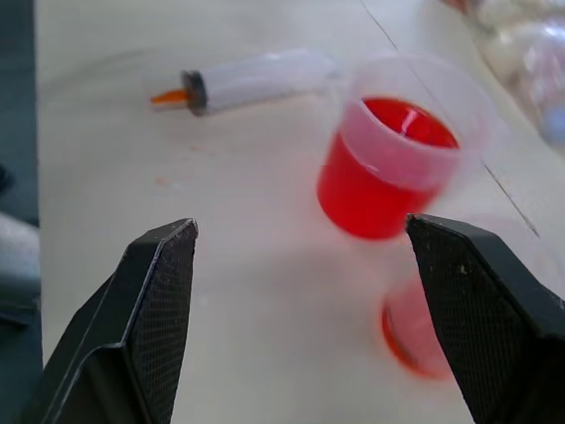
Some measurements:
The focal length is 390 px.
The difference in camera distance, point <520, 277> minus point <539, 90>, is -13.4 inches.
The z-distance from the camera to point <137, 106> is 12.5 inches.
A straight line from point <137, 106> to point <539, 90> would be 15.4 inches long.
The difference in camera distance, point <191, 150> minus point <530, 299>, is 9.3 inches.
